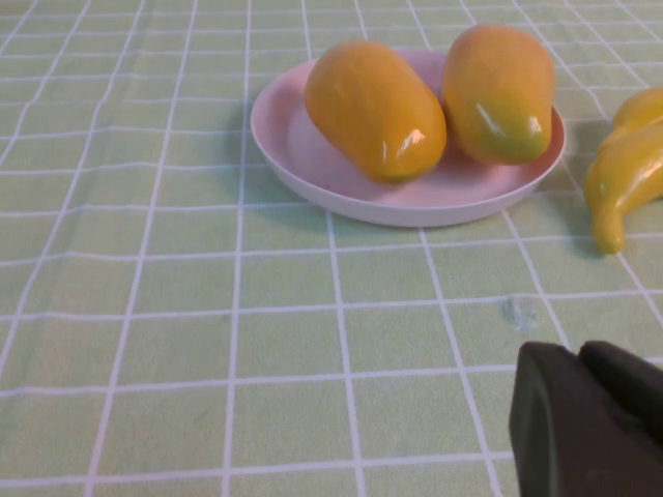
### Along the viewing direction, how far away is point (559, 218)? No need to be exact. Spell it out.
Thirty-four centimetres.

### What depth does the camera see point (231, 472) at? No need to be exact. Spell it out.
Twenty-three centimetres.

### I need to know which of point (409, 95) and point (568, 96) is farther from the camera.
Point (568, 96).

